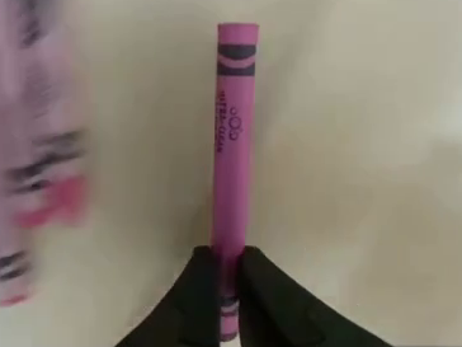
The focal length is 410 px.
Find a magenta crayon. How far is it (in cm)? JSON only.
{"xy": [229, 140], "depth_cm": 9.1}
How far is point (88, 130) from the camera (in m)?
0.100
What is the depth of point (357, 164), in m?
0.110
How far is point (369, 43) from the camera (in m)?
0.101
